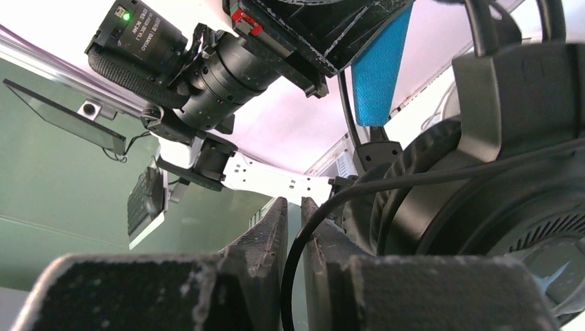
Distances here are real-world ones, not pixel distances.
Input: How far is the spot at pixel (328, 187) to the spot at pixel (402, 214)?
Output: 0.390 m.
Input: How far does the spot at pixel (328, 187) lie from the point of view of this shot?
Output: 0.505 m.
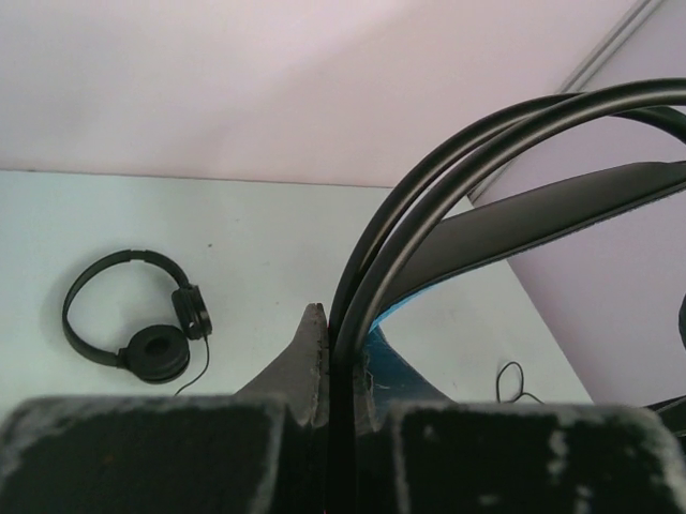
Input: How far is the headband seen at (557, 214) to the spot at pixel (539, 286)?
Output: 0.982 m.
Input: How far does the headband seen at (557, 214) lie from the point of view of this shot?
Output: 0.121 m.
